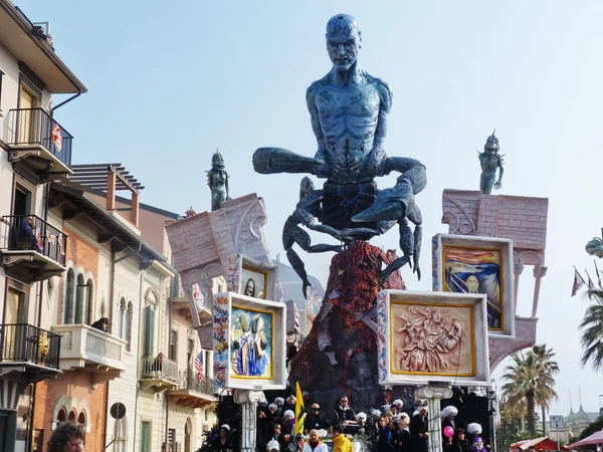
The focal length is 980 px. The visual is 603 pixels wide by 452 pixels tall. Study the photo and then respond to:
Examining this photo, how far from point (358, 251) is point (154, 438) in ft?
65.4

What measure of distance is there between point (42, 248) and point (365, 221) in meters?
10.4

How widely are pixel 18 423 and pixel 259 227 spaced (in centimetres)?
863

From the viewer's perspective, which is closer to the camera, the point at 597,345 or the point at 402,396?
the point at 402,396

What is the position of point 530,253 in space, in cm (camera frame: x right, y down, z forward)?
(503, 61, 2156)

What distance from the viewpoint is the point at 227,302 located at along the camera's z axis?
1512cm

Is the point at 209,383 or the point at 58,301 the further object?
the point at 209,383

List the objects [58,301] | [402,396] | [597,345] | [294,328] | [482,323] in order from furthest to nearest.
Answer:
[597,345] > [58,301] > [294,328] > [402,396] > [482,323]

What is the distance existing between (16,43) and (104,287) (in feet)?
31.9

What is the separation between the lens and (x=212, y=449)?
57.9 ft

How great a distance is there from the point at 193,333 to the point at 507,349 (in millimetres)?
25253

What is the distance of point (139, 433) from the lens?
116 ft

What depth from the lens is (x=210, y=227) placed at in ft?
74.6

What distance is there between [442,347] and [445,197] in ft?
26.3

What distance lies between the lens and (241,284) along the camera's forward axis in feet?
56.8

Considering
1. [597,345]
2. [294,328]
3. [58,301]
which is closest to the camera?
[294,328]

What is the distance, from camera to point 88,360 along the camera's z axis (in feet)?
92.7

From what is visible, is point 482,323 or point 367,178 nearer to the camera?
point 482,323

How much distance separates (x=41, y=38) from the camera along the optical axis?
85.5ft

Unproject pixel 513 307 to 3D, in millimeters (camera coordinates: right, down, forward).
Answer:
(3451, 1336, 15977)

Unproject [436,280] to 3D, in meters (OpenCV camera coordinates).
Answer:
(2.13, 0.86, 15.42)

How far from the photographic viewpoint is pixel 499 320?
53.0 ft

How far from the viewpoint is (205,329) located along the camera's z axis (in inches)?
915
